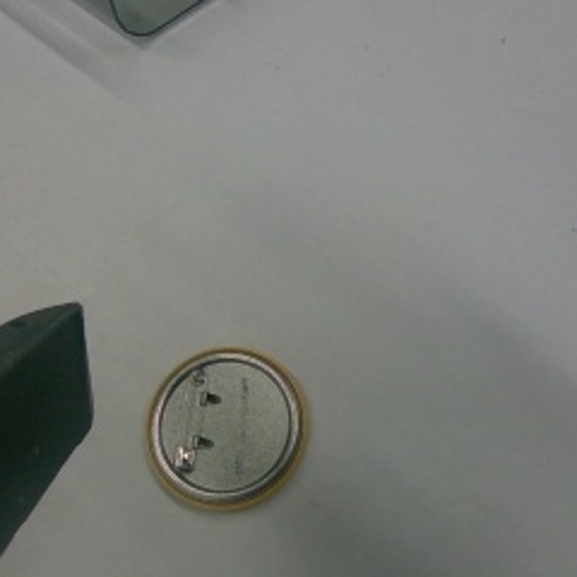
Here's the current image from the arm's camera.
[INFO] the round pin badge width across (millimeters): 44
